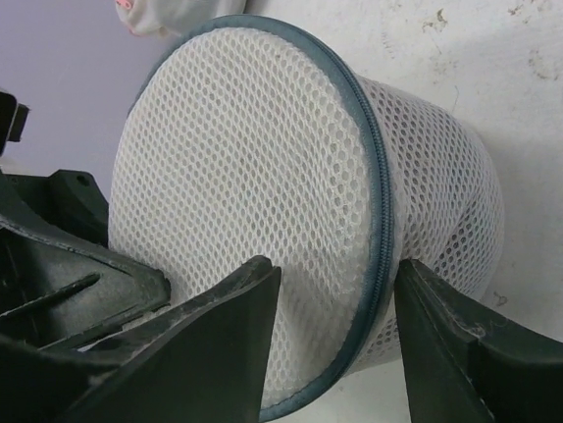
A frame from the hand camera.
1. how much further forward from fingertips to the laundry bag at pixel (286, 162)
1in along the approach axis.
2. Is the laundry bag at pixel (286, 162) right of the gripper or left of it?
It's left for the laundry bag at pixel (286, 162).
